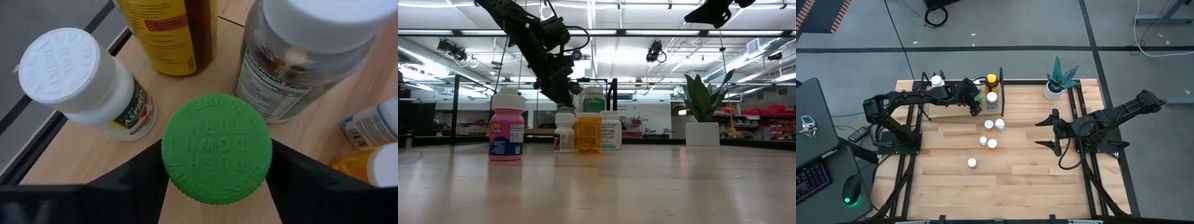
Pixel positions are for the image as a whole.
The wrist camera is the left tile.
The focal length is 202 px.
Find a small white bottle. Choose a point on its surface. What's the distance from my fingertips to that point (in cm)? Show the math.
Where the fingertips would meet: pixel (218, 149), depth ≈ 11.0 cm
Small white bottle: pixel (87, 84), depth ≈ 9.7 cm
Ahead = object depth - fingertip depth = 9.7 - 11.0 = -1.3 cm
Right of the fingertips ≈ -6.5 cm
Down from the fingertips ≈ -3.3 cm
Total distance = sqrt(ahead^2 + right^2 + down^2) = sqrt((-1.3)^2 + (-6.5)^2 + (-3.3)^2) = 7.4 cm
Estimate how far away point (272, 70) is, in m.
0.103
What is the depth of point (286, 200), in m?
0.080
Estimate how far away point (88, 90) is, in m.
0.100
